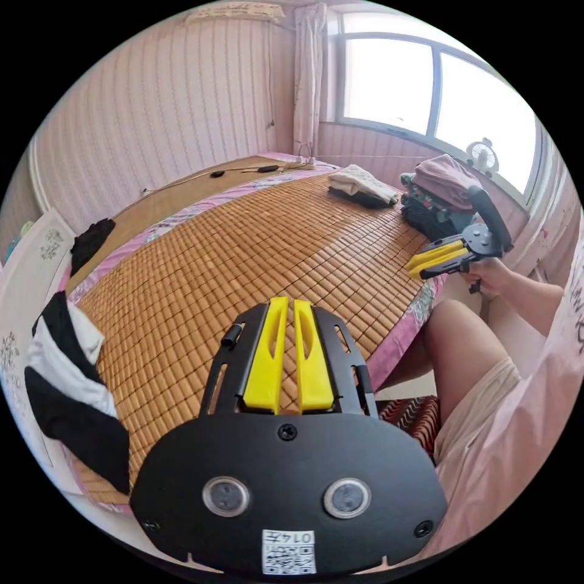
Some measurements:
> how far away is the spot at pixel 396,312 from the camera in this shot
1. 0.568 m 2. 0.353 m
2. 0.353 m
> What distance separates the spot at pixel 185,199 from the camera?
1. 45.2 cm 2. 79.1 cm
2. 79.1 cm
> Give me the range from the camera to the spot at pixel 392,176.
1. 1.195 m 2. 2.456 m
1. 1.195 m
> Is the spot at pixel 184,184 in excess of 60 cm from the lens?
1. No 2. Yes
2. Yes
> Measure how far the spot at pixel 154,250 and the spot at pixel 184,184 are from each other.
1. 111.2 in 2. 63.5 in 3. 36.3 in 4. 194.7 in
3. 36.3 in
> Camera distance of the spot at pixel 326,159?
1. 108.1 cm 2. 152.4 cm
2. 152.4 cm
